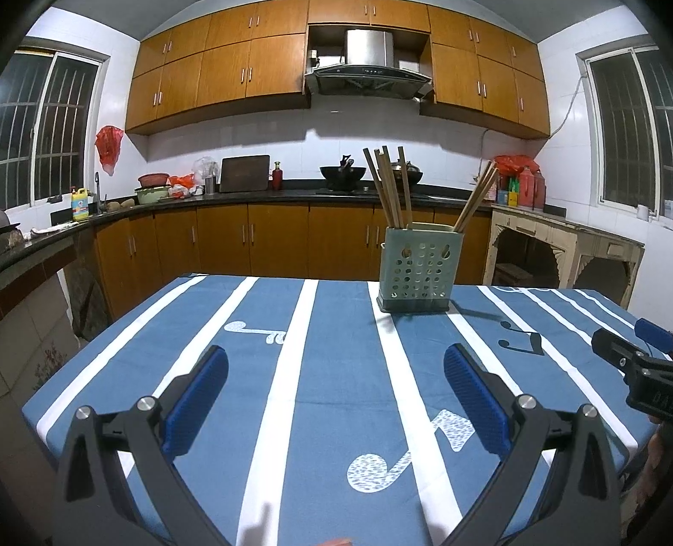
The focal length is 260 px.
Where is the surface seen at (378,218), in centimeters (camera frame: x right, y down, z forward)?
(25.5, -32.8, 155.0)

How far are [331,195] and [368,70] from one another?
36.69 inches

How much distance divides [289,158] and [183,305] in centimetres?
184.3

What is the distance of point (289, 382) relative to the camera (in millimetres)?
273

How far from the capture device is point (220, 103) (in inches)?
59.39

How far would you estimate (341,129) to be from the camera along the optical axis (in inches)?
74.52

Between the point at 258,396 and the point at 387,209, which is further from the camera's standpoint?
the point at 387,209

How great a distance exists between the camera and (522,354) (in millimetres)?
305

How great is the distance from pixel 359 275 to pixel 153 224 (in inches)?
60.70

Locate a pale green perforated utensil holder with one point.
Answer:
(416, 268)

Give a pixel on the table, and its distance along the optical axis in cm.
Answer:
(320,381), 27.8 cm

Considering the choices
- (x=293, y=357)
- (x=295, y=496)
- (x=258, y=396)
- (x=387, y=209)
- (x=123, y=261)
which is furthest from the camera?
(x=123, y=261)

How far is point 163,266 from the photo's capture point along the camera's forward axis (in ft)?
5.51

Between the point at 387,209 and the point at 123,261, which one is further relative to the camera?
the point at 123,261

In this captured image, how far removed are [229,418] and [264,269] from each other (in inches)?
59.51

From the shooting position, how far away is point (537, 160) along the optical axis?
1.72 meters

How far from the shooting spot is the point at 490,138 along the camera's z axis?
6.049ft

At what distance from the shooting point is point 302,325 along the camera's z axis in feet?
1.30

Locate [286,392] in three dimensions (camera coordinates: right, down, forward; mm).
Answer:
(-53, 128, 258)
